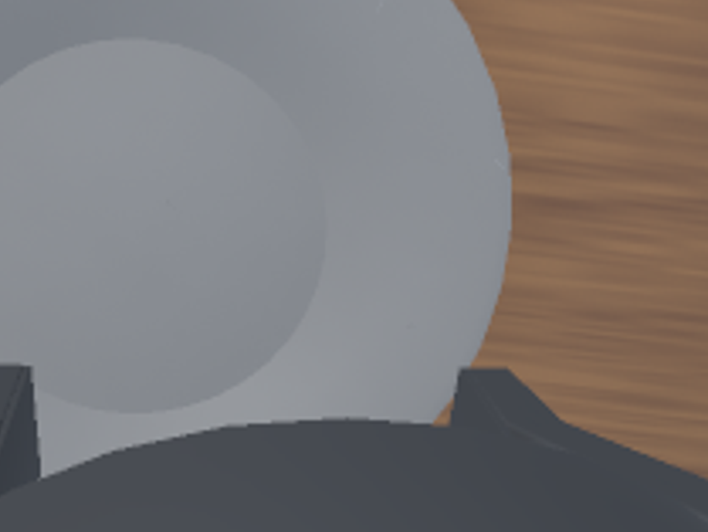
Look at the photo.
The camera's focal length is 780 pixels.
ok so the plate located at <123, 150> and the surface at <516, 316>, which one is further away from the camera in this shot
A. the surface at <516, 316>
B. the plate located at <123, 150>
A. the surface at <516, 316>
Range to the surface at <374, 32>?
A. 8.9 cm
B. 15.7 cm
B. 15.7 cm
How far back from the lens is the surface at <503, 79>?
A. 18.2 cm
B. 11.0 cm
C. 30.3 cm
A. 18.2 cm
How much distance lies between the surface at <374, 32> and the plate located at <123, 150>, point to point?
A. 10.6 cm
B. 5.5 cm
B. 5.5 cm
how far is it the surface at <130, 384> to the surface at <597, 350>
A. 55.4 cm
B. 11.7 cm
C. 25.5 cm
B. 11.7 cm
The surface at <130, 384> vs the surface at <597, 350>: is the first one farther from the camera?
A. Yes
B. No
B. No
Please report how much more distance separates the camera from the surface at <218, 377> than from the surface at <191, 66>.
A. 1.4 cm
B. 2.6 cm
B. 2.6 cm
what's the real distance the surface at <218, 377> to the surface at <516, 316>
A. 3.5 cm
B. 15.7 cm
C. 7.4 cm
C. 7.4 cm
